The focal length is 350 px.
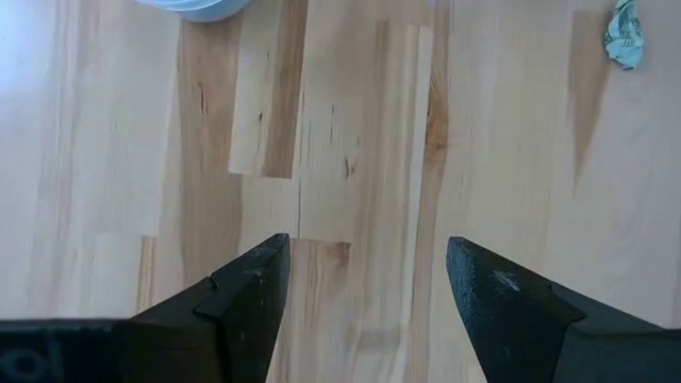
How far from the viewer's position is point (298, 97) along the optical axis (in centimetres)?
23.3

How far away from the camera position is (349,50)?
0.23 metres

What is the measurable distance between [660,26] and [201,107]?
0.32 m

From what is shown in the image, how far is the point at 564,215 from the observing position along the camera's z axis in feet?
0.76

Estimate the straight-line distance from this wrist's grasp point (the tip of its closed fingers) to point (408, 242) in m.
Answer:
0.13

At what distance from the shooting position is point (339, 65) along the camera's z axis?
23.3 centimetres

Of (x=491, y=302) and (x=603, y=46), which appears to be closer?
(x=491, y=302)

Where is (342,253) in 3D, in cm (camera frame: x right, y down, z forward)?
(-0.1, 4.0, 23.2)

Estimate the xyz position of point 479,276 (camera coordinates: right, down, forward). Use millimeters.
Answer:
(34, 21, 87)

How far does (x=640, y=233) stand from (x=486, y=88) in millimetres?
142

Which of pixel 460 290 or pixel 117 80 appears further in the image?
pixel 117 80

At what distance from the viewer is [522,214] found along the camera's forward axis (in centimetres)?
23.1

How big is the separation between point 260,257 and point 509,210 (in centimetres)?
19.6

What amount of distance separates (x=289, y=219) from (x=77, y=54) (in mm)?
185

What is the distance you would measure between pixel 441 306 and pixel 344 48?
0.19 m

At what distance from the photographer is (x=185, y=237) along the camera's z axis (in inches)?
9.15

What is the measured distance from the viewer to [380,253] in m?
0.23

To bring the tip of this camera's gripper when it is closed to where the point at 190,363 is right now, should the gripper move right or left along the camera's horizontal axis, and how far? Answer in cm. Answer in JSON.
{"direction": "left", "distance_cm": 3.2}

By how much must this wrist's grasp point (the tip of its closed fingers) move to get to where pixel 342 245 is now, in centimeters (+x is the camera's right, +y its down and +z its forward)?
(-1.1, 1.5, 12.2)

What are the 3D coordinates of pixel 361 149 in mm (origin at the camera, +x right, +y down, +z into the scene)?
(12, -30, 232)

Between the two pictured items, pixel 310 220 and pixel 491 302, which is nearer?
pixel 491 302

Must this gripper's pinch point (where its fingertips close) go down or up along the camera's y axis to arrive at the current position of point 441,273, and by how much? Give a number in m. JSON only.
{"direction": "down", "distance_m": 0.034}

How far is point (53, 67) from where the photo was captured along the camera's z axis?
0.23 meters

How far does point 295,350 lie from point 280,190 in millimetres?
108

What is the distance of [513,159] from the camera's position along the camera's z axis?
0.23 metres
